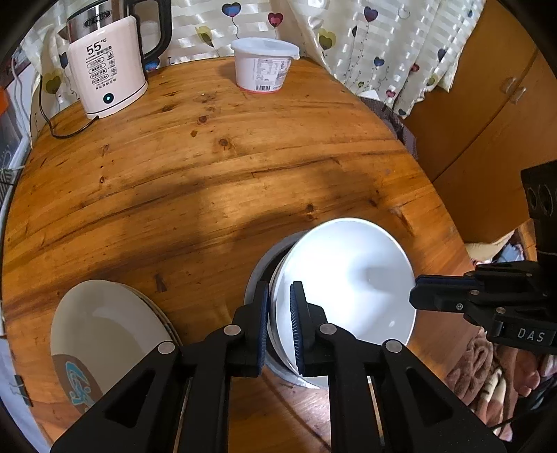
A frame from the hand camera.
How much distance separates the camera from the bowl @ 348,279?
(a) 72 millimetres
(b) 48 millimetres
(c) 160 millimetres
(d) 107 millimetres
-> c
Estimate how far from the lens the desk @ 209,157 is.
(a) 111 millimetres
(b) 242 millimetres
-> b
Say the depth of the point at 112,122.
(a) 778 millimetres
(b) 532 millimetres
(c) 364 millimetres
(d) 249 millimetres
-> d
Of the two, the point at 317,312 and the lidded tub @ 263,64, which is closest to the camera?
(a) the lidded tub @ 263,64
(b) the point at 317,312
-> b
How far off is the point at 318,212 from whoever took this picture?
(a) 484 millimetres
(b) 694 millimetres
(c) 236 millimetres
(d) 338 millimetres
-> c
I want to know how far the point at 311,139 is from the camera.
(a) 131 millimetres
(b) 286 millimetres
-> b
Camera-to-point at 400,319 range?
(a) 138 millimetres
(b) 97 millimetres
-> a
